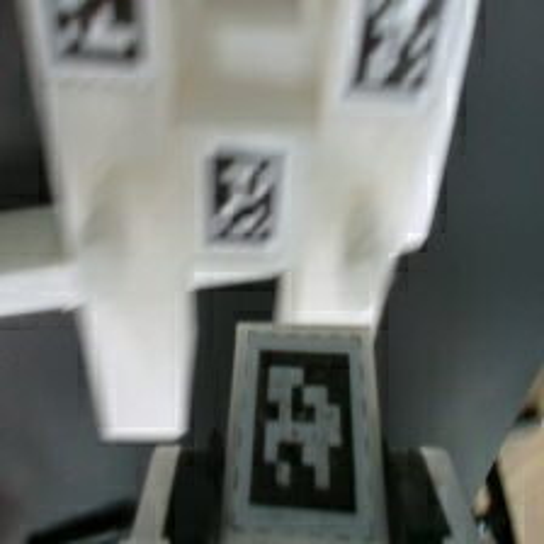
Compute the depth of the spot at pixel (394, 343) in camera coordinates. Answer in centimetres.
32.8 centimetres
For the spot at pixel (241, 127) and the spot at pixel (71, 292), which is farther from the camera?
The spot at pixel (71, 292)
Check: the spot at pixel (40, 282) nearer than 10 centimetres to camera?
No
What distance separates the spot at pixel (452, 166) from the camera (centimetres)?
24.5 centimetres
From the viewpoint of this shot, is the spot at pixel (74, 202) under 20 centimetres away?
Yes
